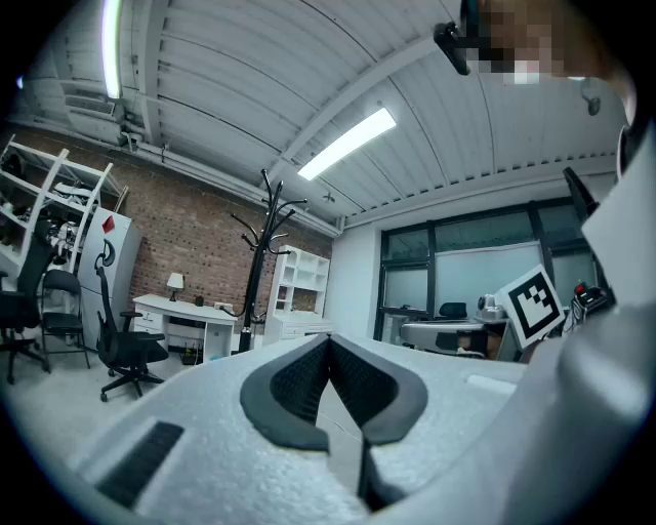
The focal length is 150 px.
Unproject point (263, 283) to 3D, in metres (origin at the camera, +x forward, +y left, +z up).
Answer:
(2.500, 1.087, -0.414)

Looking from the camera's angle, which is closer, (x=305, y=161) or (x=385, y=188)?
(x=305, y=161)

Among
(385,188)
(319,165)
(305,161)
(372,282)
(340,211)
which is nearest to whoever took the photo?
(319,165)

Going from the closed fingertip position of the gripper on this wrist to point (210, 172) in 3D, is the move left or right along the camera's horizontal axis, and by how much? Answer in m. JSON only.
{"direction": "left", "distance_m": 1.602}

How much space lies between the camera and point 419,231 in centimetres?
260.2

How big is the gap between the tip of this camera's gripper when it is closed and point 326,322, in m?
2.596

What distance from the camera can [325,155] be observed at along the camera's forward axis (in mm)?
1416

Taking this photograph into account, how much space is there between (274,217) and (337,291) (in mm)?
2500

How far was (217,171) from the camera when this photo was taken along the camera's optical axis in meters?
1.689

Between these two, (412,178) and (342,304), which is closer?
(412,178)

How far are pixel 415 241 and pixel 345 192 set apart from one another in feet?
5.101

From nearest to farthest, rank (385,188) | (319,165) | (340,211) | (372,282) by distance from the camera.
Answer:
1. (319,165)
2. (385,188)
3. (372,282)
4. (340,211)

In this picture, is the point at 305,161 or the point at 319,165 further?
the point at 305,161

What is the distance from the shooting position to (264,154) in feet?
5.962

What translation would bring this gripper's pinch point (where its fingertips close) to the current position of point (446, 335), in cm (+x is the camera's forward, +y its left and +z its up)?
(3.6, -13.2, -3.8)

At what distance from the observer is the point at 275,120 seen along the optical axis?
1.319 m

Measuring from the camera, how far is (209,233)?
6.482 feet

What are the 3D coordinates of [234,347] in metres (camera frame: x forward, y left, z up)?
(2.035, 1.481, -1.392)

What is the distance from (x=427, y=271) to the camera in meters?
2.251

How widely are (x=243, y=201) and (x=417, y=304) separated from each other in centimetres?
336.5

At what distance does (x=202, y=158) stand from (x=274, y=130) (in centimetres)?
141.7

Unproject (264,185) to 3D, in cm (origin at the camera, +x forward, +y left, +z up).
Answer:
(224.1, 100.8, 118.9)

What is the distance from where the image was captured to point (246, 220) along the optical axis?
93.30 inches

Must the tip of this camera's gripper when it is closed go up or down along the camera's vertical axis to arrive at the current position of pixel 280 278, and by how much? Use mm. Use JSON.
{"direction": "down", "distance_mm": 253}

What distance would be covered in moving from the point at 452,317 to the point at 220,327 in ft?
10.095

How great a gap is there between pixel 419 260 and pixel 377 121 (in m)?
2.124

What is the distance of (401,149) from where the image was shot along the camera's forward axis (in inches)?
59.45
